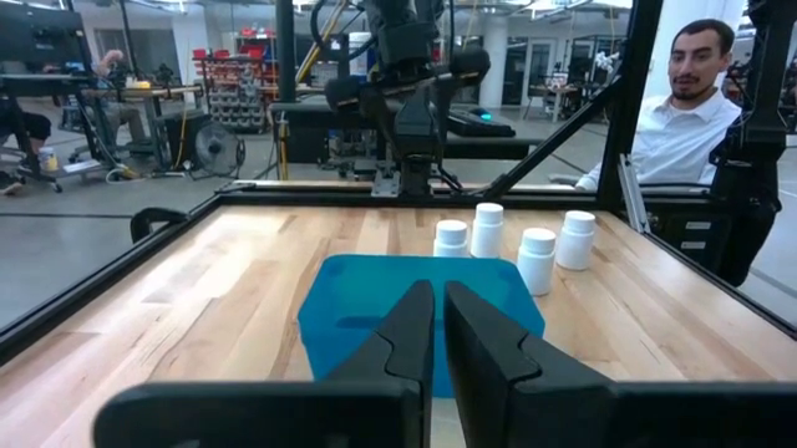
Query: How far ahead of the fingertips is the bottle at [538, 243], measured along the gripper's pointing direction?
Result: 12.7 in
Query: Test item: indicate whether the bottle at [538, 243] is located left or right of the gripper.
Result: right
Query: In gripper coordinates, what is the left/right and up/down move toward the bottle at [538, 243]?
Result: right 5.6 in, down 4.5 in
